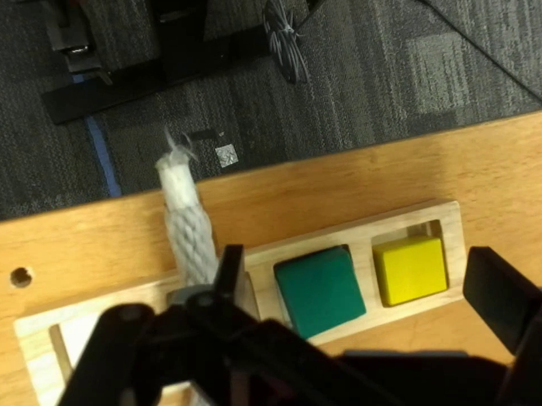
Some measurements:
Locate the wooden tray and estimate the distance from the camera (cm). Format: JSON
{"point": [452, 248], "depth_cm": 21.2}
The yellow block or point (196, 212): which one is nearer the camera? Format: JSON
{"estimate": "point (196, 212)"}
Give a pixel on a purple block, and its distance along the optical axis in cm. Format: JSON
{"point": null, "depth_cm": null}
